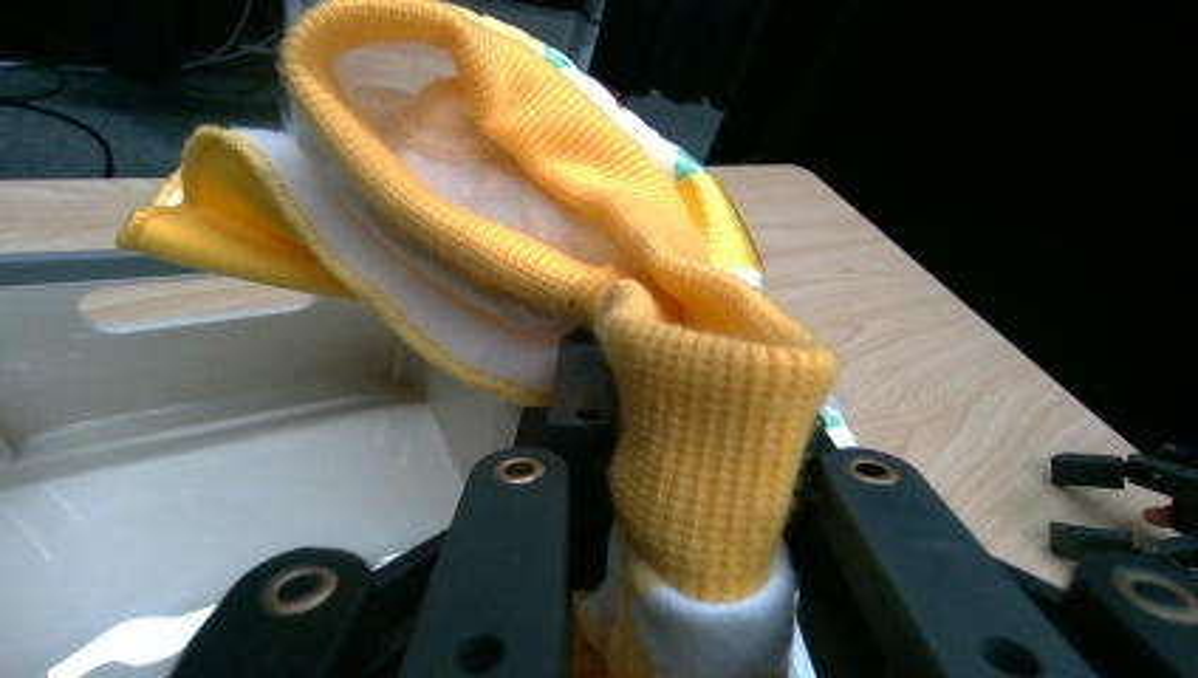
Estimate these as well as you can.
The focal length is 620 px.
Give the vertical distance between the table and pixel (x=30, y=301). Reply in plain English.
Its height is 7.3 cm.
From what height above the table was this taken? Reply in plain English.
The camera is at 26.9 cm.
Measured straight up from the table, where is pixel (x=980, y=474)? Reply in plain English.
Its height is 0.0 cm.
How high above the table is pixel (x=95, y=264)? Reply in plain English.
It's 8.6 cm up.
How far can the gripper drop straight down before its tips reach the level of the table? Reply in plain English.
The tips are 19.0 cm up.
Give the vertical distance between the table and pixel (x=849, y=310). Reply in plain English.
Its height is 0.0 cm.
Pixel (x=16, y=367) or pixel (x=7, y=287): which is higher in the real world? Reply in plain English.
Pixel (x=7, y=287) is higher.
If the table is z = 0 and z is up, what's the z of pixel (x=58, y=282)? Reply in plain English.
It's 7.9 cm up.
